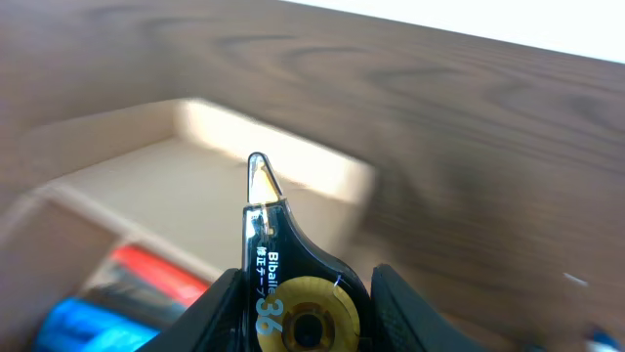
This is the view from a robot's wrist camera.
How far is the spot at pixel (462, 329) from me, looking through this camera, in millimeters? 252 millimeters.
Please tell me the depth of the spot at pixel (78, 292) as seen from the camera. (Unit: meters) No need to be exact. 0.27 meters.
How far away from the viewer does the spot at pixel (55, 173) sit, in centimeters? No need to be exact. 33 centimeters.
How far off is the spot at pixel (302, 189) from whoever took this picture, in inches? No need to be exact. 11 inches.
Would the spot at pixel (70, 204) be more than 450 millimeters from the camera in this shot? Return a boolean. False
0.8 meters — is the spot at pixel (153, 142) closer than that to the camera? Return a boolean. True
